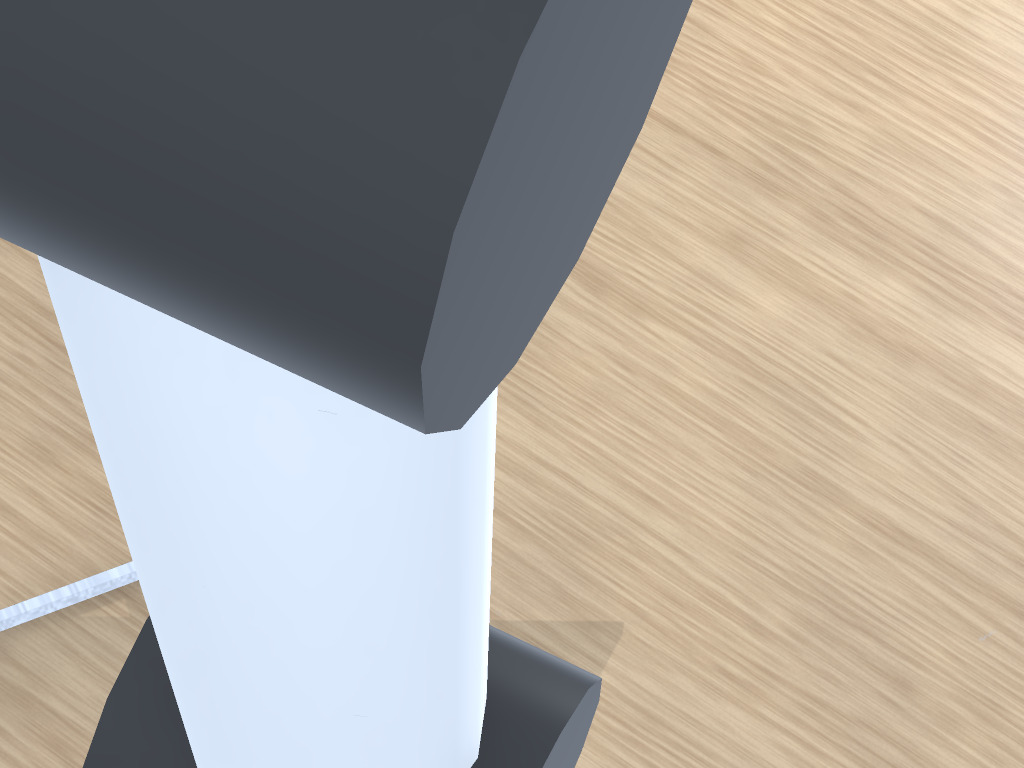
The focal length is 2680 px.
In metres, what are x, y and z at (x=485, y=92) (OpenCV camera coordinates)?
(-0.002, -0.025, 0.228)

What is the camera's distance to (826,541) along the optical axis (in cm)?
75.5

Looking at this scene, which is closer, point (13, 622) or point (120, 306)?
point (120, 306)

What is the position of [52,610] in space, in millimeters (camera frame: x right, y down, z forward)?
(-122, 60, 712)

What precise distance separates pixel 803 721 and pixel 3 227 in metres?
0.49

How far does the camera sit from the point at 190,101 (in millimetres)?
236

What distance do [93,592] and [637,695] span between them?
0.15 meters

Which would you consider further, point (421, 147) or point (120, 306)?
point (120, 306)

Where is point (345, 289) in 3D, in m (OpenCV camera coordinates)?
(-0.015, -0.009, 0.241)

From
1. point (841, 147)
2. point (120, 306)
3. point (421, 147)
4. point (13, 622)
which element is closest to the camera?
point (421, 147)

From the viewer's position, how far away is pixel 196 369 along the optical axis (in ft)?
0.98

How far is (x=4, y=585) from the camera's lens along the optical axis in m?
0.72

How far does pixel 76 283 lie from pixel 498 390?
1.573 feet

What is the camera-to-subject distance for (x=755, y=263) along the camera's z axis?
80.9cm

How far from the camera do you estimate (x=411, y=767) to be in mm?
457

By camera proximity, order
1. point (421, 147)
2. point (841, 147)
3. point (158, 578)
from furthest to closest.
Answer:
point (841, 147), point (158, 578), point (421, 147)

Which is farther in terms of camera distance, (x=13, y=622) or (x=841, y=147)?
(x=841, y=147)

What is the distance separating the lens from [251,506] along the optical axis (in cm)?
33.4

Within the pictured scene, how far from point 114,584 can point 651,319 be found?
18.1 cm

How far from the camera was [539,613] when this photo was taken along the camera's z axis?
0.73 m

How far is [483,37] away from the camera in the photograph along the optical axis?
0.23 m

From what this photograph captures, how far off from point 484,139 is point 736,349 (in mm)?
565
